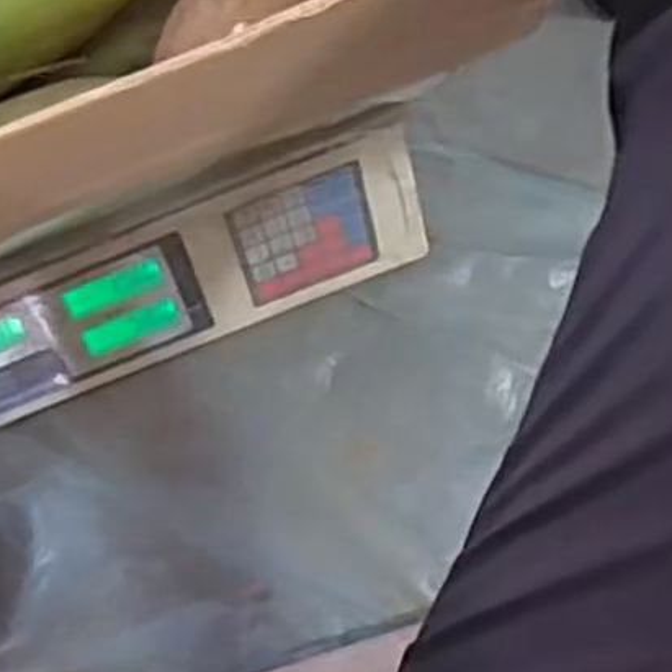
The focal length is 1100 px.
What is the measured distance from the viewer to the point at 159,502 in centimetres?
67.0

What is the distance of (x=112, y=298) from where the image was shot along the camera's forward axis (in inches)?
24.51

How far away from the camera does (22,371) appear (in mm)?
642

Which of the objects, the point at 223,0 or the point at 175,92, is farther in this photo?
the point at 223,0

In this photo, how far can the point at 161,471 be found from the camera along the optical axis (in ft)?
2.19

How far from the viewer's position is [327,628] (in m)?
0.69

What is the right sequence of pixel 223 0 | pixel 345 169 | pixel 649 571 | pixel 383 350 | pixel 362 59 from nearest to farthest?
pixel 649 571 < pixel 362 59 < pixel 223 0 < pixel 345 169 < pixel 383 350

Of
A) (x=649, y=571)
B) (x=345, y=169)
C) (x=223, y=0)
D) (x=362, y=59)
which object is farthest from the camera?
(x=345, y=169)

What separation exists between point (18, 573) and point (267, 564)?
0.512 feet

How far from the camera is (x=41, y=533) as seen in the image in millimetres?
666

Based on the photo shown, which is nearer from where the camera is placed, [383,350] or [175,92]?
[175,92]

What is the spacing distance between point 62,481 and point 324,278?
0.20m

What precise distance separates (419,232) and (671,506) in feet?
1.21

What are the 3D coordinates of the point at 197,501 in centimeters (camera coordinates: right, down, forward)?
(-8.6, 10.2, 67.1)

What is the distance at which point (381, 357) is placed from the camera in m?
0.68

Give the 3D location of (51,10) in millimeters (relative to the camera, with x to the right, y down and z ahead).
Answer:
(-117, -133, 450)

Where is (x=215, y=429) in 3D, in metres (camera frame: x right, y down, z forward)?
(-0.074, 0.057, 0.670)

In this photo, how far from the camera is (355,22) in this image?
33.5 centimetres

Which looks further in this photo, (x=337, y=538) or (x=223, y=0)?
(x=337, y=538)

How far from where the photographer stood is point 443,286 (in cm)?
68.6

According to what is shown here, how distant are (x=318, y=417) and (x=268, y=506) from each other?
62 mm

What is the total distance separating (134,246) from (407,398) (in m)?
0.20

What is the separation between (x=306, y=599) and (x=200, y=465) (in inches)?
4.29
